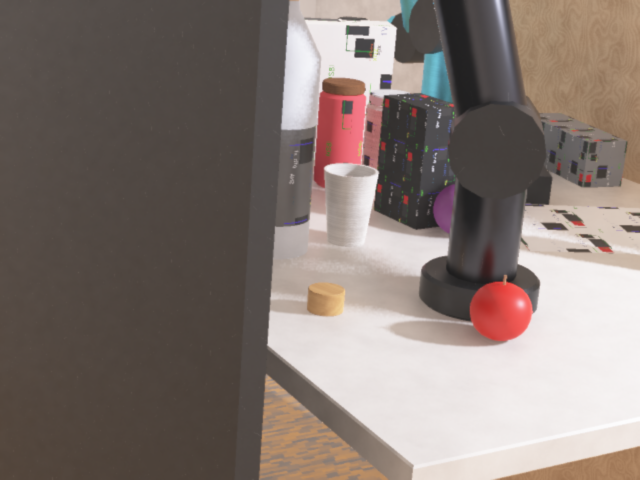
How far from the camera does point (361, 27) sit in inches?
73.99

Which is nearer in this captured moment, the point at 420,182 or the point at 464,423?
the point at 464,423

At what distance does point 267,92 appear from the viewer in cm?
80.4

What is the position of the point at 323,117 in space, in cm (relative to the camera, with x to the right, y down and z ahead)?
(0.5, -17.1, 172.5)

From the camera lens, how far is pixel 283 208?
1.425 meters

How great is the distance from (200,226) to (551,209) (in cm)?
93.1

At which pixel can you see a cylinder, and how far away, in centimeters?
(325,299), 127.4 centimeters

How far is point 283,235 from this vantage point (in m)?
1.435

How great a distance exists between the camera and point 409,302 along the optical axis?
52.66 inches

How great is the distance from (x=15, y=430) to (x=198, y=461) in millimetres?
535

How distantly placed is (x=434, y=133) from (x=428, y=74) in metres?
0.463

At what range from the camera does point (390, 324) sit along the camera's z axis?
1.272 m

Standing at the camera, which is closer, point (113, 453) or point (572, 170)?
point (113, 453)

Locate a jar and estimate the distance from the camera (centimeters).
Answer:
(339, 124), 171.6 centimeters

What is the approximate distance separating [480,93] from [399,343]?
0.869 ft

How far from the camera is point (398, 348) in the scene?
1213 mm

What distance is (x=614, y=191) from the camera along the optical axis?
1.854 meters

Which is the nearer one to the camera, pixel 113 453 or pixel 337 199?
pixel 113 453

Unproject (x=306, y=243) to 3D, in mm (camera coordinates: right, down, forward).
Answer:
(-16, 4, 1469)
